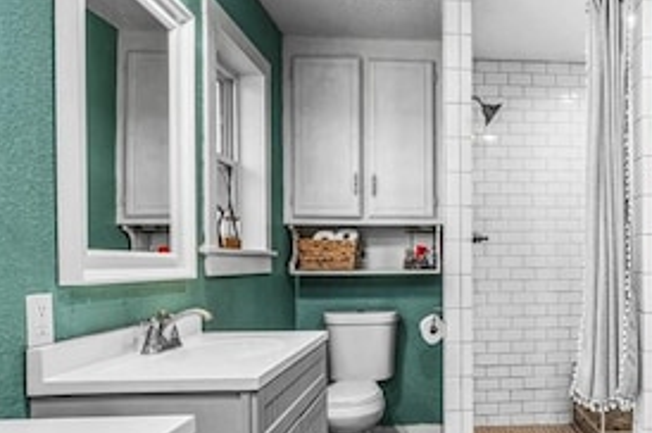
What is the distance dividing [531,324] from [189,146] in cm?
239

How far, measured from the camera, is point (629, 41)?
2.38 meters

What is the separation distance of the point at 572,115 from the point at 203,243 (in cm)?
249

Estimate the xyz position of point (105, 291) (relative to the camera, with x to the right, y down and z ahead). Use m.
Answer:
(-0.56, 0.21, 1.88)

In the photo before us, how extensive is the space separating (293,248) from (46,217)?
2211mm

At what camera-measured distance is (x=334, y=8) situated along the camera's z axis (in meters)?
3.43

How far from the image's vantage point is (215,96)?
9.03 ft

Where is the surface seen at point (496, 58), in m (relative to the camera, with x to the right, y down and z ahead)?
(1.10, -1.00, 3.85)

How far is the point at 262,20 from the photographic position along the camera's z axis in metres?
3.52

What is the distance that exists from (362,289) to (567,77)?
1.88m

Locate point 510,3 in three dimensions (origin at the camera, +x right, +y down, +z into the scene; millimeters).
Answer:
(948, -1076, 3083)

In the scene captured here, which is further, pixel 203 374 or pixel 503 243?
pixel 503 243

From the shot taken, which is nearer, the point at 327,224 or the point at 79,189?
the point at 79,189

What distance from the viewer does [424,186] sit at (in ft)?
12.0

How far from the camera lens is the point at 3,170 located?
4.96ft

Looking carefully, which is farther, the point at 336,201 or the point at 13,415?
the point at 336,201

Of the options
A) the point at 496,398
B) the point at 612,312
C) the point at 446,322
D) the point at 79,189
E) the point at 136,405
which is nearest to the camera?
the point at 136,405

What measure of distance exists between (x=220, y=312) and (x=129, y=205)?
0.86 metres

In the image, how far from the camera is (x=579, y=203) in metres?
3.72

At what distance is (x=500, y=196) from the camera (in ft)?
12.5

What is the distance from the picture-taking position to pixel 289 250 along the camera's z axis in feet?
12.5

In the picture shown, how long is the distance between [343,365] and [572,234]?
1654 millimetres

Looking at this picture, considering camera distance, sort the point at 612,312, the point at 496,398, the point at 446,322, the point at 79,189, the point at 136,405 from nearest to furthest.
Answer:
the point at 136,405 → the point at 79,189 → the point at 612,312 → the point at 446,322 → the point at 496,398
